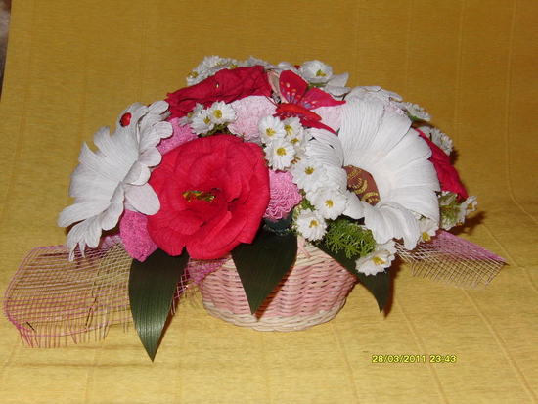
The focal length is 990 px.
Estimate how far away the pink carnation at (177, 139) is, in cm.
81.5
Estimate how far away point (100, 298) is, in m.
0.87
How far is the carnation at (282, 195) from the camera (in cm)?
80.0
